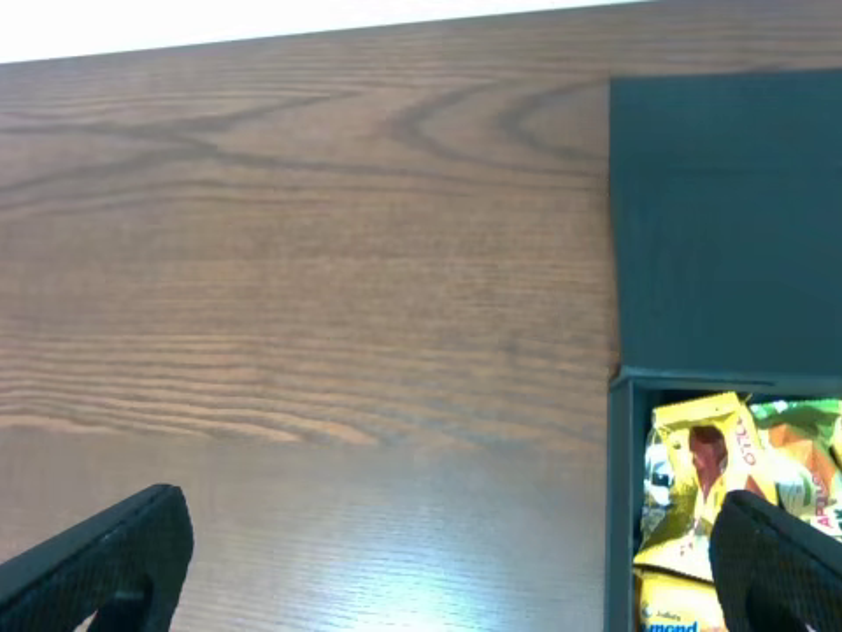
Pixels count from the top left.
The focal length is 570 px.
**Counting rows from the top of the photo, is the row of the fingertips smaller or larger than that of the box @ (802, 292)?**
The row number is larger for the fingertips.

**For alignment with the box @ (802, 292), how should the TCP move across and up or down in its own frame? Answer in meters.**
In the tool frame, pointing the fingers straight at the box @ (802, 292) calls for a shift of 0.209 meters right and 0.061 meters down.

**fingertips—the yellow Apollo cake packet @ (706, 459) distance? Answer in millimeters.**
Estimated at 285 millimeters.

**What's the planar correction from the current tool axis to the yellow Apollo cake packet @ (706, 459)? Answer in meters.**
It's 0.152 meters right and 0.148 meters down in the gripper's frame.

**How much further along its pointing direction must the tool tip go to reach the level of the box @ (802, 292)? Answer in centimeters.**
23.4 centimeters along the approach axis.

